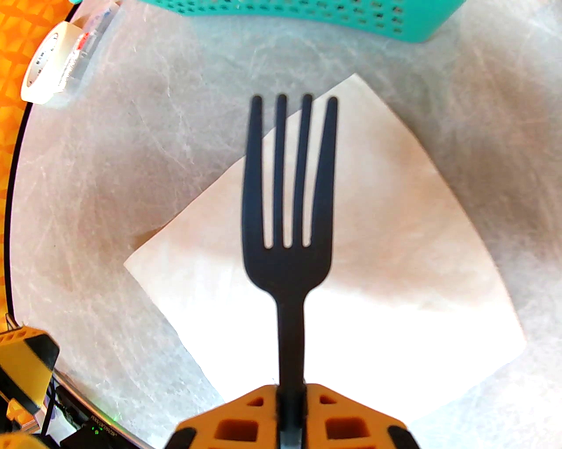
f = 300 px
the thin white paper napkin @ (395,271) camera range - 0.15 m.
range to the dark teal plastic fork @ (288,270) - 0.08 m.
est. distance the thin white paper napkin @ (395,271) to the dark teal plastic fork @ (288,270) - 0.09 m.
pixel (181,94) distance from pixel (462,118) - 0.19 m.
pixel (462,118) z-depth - 0.13 m.
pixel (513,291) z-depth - 0.13 m.
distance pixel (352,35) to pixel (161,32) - 0.16 m.
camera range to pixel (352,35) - 0.15 m.
